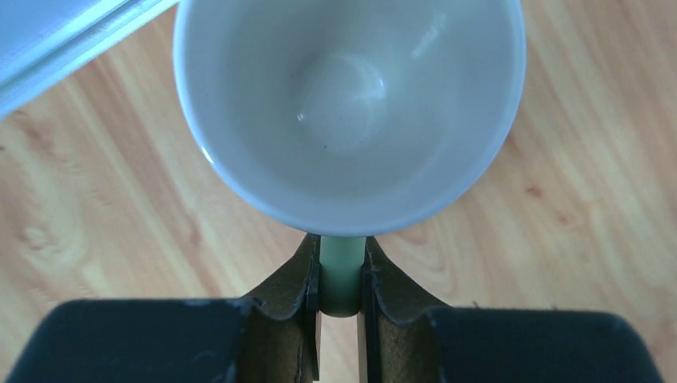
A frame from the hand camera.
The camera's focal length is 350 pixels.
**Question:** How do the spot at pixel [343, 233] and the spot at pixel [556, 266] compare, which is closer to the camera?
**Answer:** the spot at pixel [343, 233]

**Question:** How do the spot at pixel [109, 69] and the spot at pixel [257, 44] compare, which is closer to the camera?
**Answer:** the spot at pixel [257, 44]

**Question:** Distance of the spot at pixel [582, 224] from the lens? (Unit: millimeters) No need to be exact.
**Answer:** approximately 183 mm

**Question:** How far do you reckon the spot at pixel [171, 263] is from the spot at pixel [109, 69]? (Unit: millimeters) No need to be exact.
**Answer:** approximately 114 mm

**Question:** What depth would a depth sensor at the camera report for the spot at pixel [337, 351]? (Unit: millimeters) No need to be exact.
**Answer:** approximately 205 mm

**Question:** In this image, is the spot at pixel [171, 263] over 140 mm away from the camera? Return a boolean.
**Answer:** true

